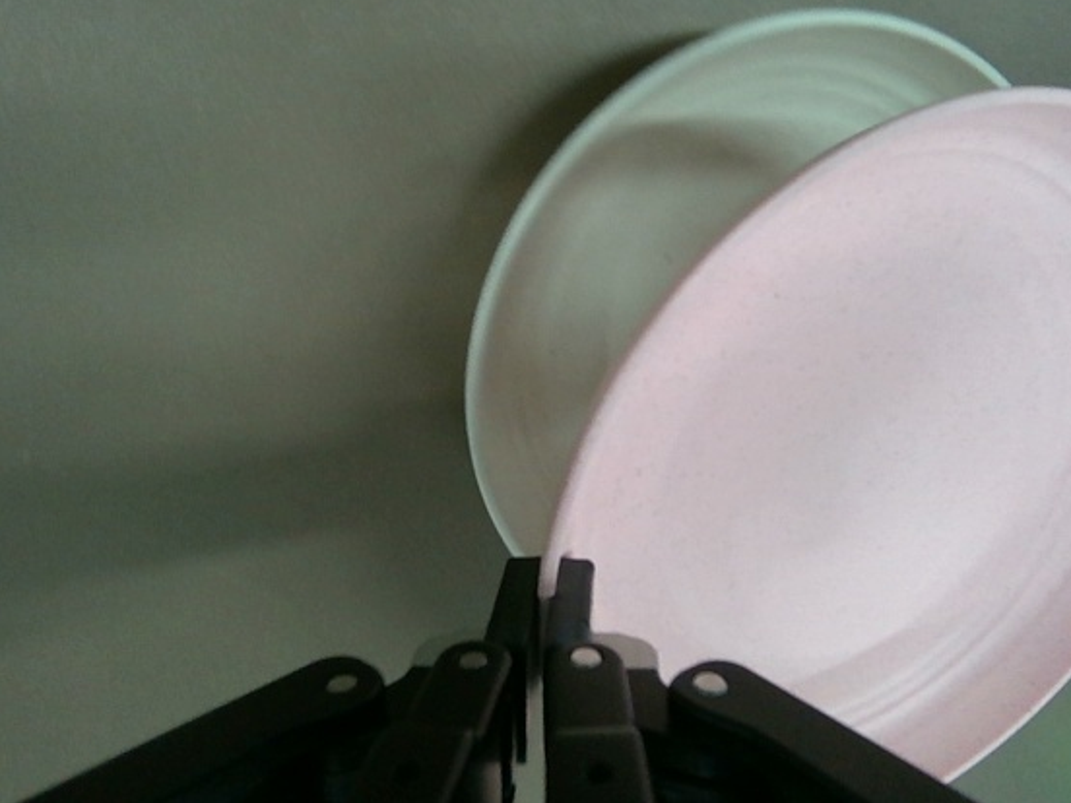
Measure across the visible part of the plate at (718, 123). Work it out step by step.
True span ≈ 15.0 cm
Opposite edges: (468, 432), (881, 16)
Apparent span = √((881 − 468)² + (432 − 16)²) = 586 px
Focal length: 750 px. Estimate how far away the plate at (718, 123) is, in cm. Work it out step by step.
Depth = focal length × true span ÷ apparent span = 750 × 15.0 ÷ 586 = 19.2 cm
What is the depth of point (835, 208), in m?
0.144
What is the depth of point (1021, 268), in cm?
16.8
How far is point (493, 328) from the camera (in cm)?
19.1
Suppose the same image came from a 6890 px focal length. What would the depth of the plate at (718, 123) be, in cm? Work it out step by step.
Depth = focal length × true span ÷ apparent span = 6890 × 15.0 ÷ 586 = 176.4 cm
